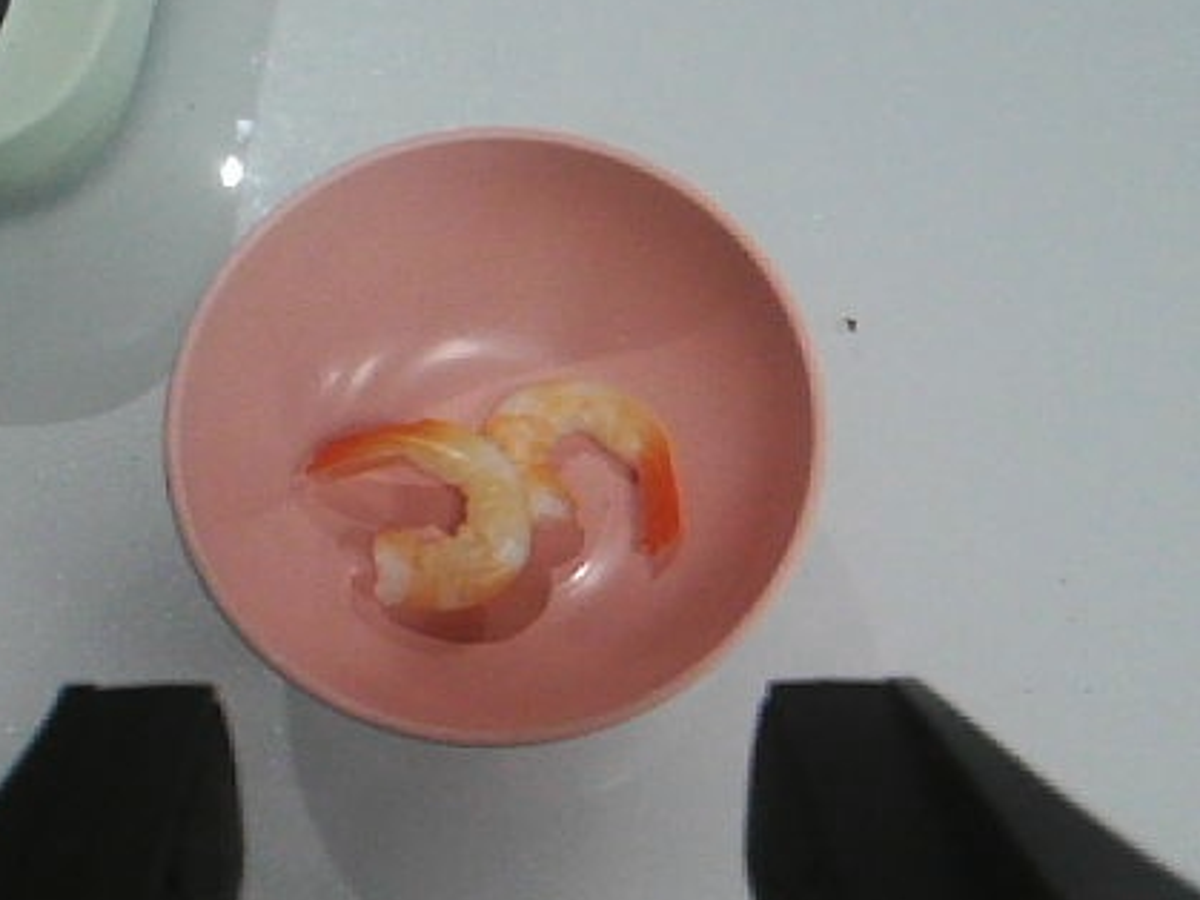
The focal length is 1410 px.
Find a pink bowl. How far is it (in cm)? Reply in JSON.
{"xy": [465, 267], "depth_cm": 34.1}
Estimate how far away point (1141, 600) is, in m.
0.33
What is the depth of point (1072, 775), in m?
0.32
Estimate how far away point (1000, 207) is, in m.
0.37
